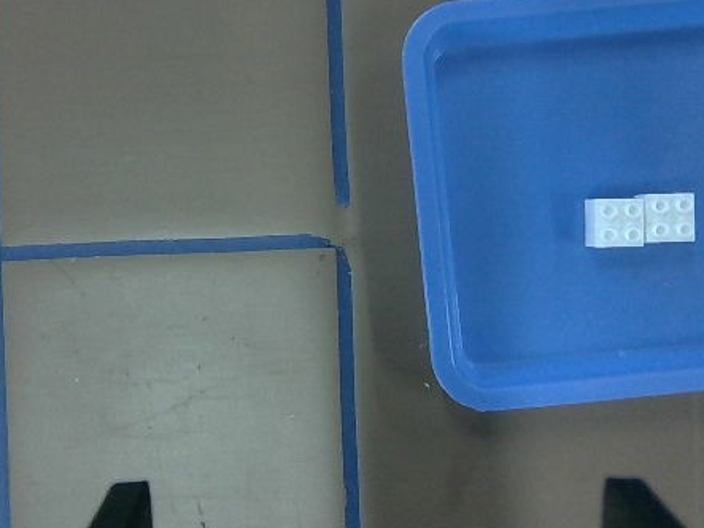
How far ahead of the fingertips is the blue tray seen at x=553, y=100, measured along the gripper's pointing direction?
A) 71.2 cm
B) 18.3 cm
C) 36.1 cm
C
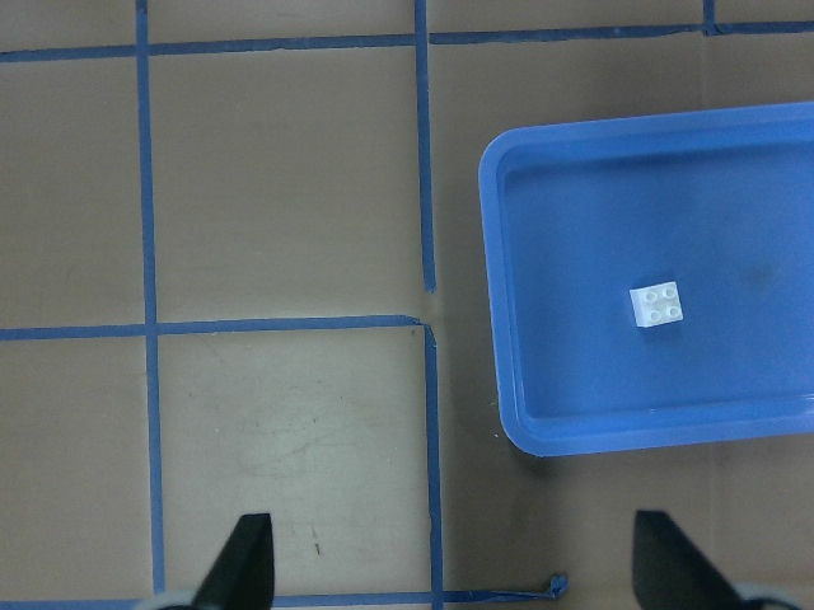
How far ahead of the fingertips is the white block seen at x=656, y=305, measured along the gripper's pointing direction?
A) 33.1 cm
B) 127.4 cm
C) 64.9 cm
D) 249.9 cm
A
